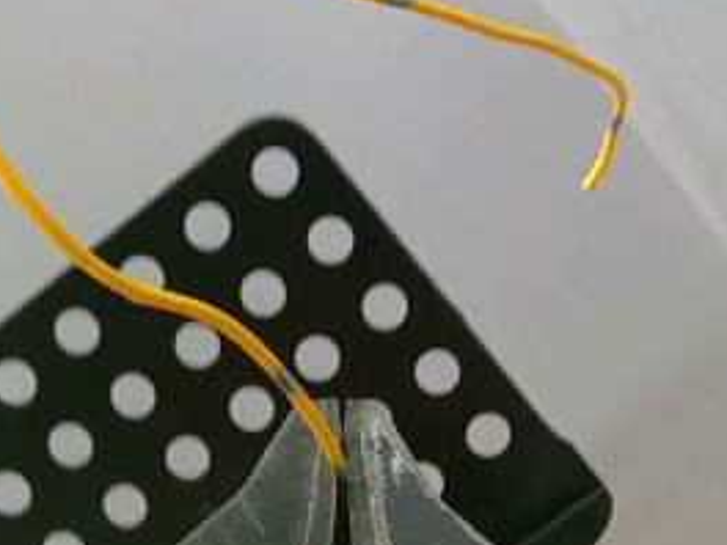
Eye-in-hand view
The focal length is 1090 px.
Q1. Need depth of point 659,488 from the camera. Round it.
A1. 85 cm

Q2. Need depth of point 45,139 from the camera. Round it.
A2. 76 cm

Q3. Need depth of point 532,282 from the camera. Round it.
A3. 80 cm

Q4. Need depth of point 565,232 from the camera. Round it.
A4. 80 cm

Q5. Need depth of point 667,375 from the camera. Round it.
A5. 83 cm

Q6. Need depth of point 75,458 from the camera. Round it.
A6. 55 cm

